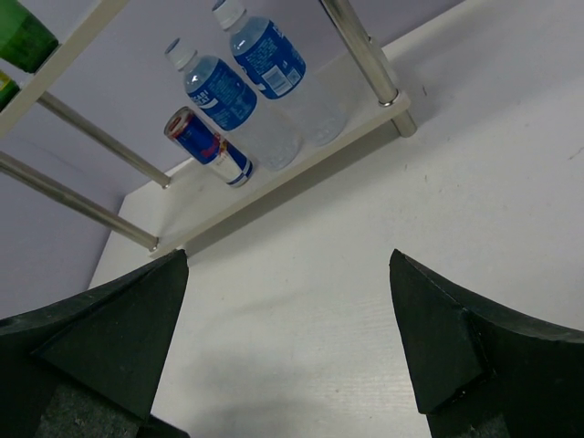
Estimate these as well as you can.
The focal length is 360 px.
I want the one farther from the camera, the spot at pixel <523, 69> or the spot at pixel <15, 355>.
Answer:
spot at pixel <523, 69>
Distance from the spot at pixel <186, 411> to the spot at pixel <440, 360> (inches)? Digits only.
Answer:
19.2
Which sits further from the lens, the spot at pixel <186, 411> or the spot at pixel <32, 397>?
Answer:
spot at pixel <186, 411>
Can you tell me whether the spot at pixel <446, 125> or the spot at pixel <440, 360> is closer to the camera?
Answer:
spot at pixel <440, 360>
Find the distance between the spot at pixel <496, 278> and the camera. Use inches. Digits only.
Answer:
13.3
